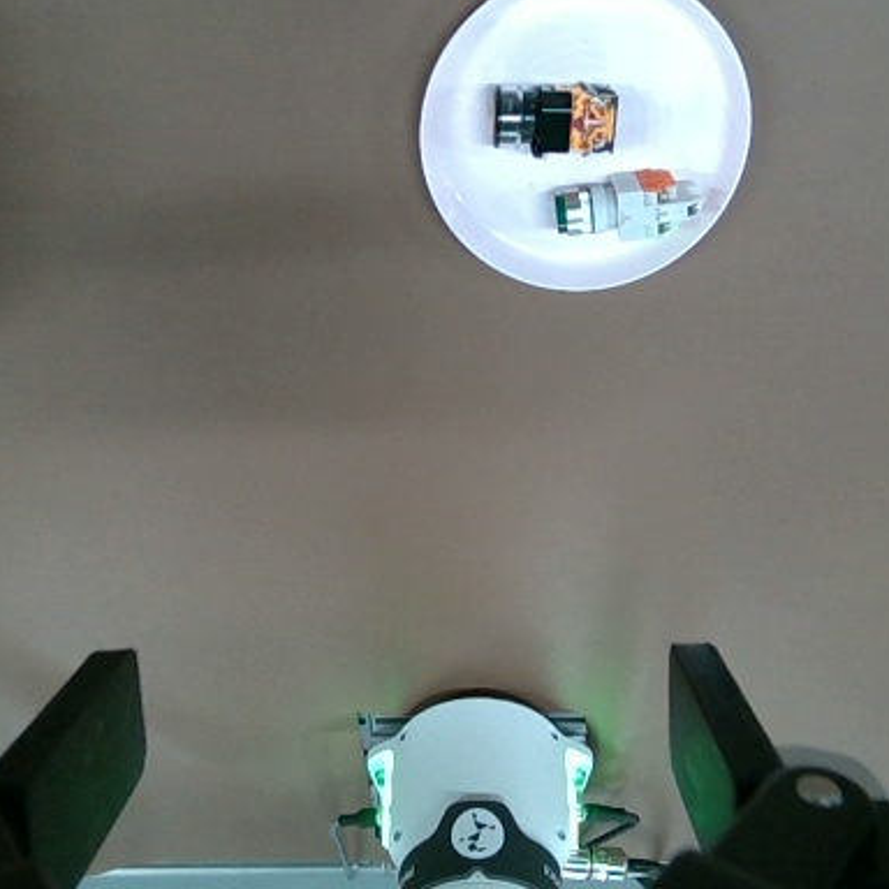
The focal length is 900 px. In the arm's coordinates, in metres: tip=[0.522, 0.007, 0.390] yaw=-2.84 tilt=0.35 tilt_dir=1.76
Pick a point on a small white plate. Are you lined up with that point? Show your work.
Small white plate: at (589, 21)
Spot straight below the gripper: (465, 136)
Gap right in the picture ≈ 0.067 m
Gap up in the picture ≈ 0.062 m
Picture right, in the arm's axes = (cos(yaw), sin(yaw)) = (cos(-2.84), sin(-2.84)) = (-0.955, -0.297)
Picture up, in the arm's axes = (-sin(yaw), cos(yaw)) = (0.297, -0.955)
Move = gap right × picture right + gap up × picture up = 0.067 × (-0.955, -0.297) + 0.062 × (0.297, -0.955) = (-0.046, -0.079) m
Target = tip + move = (0.522, 0.007) + (-0.046, -0.079) = (0.476, -0.072) m
Distance to move = √((-0.046)² + (-0.079)²) = 0.091 m
Lined up (within 0.02 m)? 0.091 ≥ 0.02, so no
